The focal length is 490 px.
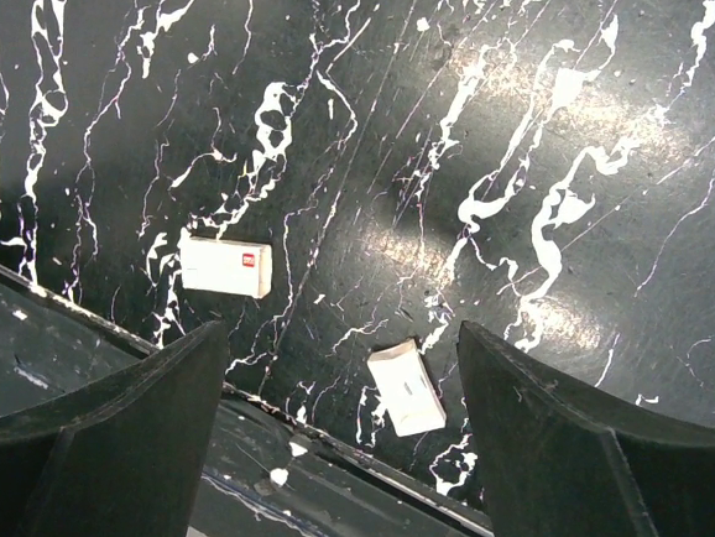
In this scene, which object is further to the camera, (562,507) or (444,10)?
(444,10)

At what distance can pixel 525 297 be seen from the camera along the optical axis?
0.277 meters

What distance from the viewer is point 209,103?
0.954 ft

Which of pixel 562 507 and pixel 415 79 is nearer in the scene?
pixel 562 507

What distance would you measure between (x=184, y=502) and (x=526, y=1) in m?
0.259

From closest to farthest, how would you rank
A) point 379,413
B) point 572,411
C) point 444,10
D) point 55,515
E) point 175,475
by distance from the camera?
point 55,515
point 572,411
point 175,475
point 444,10
point 379,413

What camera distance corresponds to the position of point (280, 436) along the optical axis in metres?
0.345

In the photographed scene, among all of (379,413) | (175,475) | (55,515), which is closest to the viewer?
(55,515)

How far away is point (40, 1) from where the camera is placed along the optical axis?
29.9 centimetres

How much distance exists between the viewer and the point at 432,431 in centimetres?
31.3

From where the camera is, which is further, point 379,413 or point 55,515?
point 379,413

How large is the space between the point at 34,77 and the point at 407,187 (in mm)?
259

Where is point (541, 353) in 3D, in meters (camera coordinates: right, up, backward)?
(0.107, -0.049, -0.284)

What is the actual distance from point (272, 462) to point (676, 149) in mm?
318

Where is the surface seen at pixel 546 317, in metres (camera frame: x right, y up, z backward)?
(0.107, -0.028, -0.278)

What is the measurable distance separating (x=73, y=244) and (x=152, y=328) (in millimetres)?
83

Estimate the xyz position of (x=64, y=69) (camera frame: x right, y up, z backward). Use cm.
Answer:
(-19.0, 12.9, -30.7)

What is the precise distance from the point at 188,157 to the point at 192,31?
0.074m

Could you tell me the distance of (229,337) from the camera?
13.01 inches

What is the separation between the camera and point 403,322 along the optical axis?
11.73 inches

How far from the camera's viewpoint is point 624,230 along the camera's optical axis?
0.257 meters

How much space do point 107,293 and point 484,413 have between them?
0.309 metres

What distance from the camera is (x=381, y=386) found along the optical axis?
295mm
